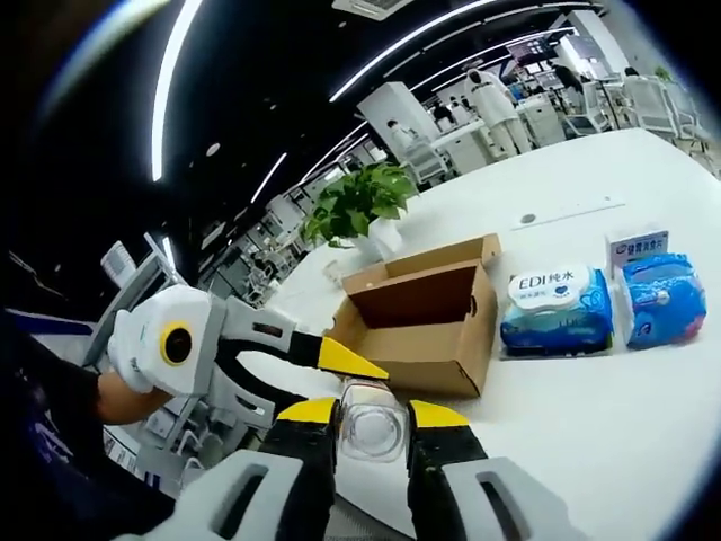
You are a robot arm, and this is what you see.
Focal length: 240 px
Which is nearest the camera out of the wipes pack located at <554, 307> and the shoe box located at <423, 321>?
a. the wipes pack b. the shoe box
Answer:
a
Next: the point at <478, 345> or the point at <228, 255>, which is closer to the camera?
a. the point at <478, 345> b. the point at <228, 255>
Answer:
a
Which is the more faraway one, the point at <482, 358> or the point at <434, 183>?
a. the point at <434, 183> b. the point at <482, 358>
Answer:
a
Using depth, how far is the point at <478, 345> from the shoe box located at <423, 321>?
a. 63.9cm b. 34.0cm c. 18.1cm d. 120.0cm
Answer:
c
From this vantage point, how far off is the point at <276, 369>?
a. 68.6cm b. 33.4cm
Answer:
a
